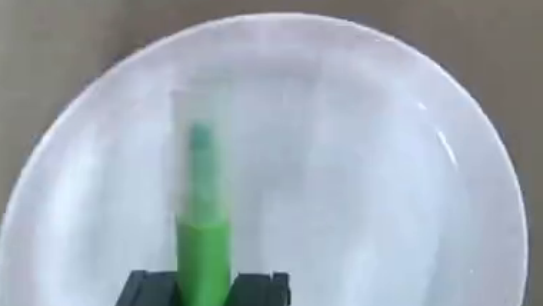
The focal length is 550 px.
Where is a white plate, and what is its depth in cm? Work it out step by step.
Pixel: (372, 179)
Edges: (15, 189), (523, 218)
Size in the image = √((523 − 15)² + (218 − 189)²) = 509 px
Physical size ≈ 17.5 cm
Distance = focal length × physical size ÷ size in the image = 550 × 17.5 ÷ 509 = 18.9 cm
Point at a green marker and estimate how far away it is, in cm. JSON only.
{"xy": [203, 260], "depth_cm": 13.2}
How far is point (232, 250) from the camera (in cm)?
19.4
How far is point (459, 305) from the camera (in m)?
0.205
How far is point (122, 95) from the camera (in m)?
0.178
